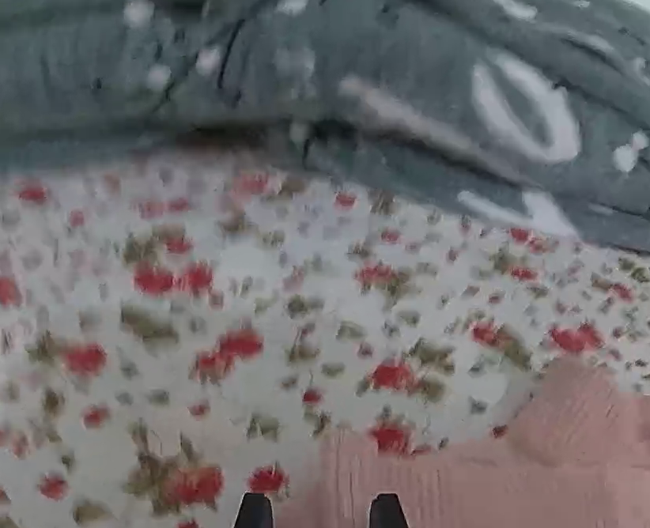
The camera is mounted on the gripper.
Operator: Estimate the real-world distance between the floral sheet at pixel column 12, row 390 and the crumpled grey blanket at pixel column 249, row 50. Answer in a sentence.
Robot: Going straight from the floral sheet at pixel column 12, row 390 to the crumpled grey blanket at pixel column 249, row 50 covers 234 mm.
Operator: How far does the camera sit from the crumpled grey blanket at pixel column 249, row 50? Answer in a sentence.
Robot: By my estimate, the crumpled grey blanket at pixel column 249, row 50 is 286 mm from the camera.
Operator: Give me the depth of the floral sheet at pixel column 12, row 390. Answer in a sentence.
Robot: Looking through the camera, the floral sheet at pixel column 12, row 390 is about 172 mm away.
Operator: What depth would a depth sensor at the camera report for point column 180, row 383? Answer in a sentence.
Robot: The camera sees point column 180, row 383 at a depth of 191 mm.
Operator: Report the depth value at point column 255, row 412. Answer in a sentence.
Robot: Relative to the camera, point column 255, row 412 sits at a depth of 185 mm.
Operator: Between point column 553, row 127 and point column 180, row 383, how far is it? Answer in a sentence.
Robot: Point column 180, row 383 and point column 553, row 127 sit about 289 mm from each other.
Operator: Calculate the distance from point column 235, row 186 to point column 363, row 268. Answer in a sentence.
Robot: The vector from point column 235, row 186 to point column 363, row 268 has a length of 111 mm.
Operator: I'd like to know the distance between point column 428, row 109 and point column 255, row 412. Answer in a sentence.
Robot: As the crow flies, point column 428, row 109 to point column 255, row 412 is 218 mm.
